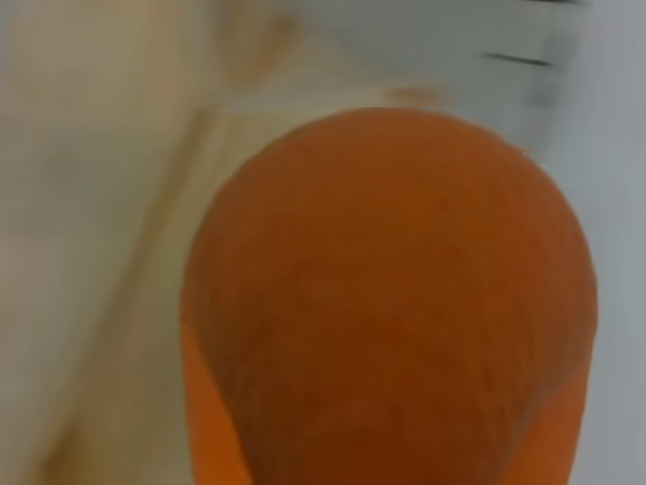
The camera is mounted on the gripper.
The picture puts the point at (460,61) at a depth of 15.2 in.
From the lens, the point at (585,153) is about 14.0 in away.
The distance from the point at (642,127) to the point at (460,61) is 3.3 in.
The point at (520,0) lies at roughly 14.8 in from the camera.
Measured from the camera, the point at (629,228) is 13.5 in away.
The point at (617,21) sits 14.1 in from the camera.
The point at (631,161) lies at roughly 13.7 in from the camera.
